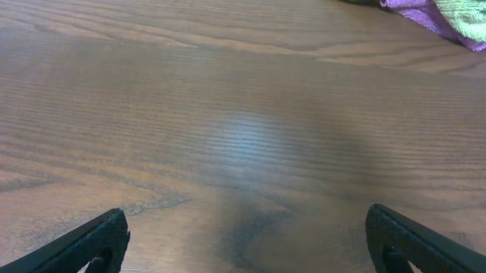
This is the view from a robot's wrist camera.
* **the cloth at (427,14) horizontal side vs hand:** right
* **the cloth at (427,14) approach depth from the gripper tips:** 11.2 inches
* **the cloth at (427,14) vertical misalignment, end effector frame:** up by 3.3 inches
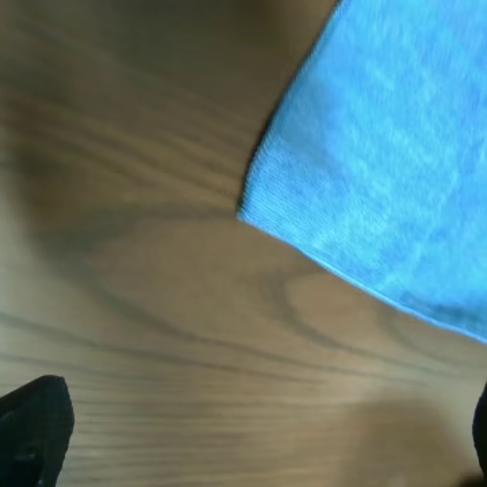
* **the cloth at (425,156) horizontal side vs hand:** right
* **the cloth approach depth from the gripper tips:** 8.5 inches
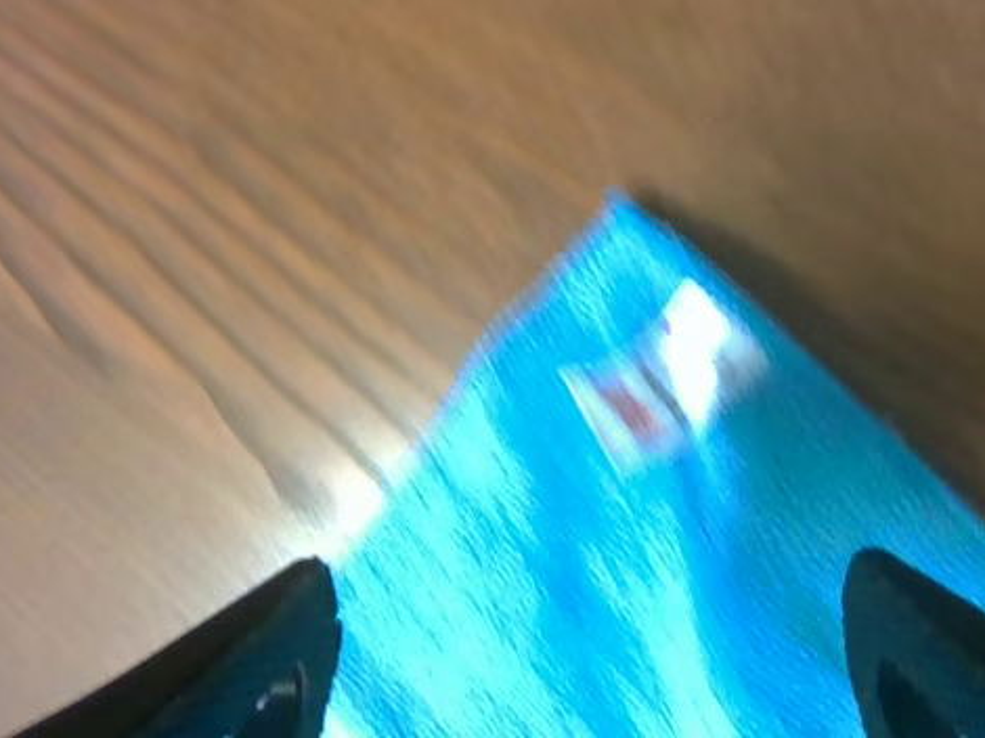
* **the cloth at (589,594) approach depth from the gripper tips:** 1.9 inches
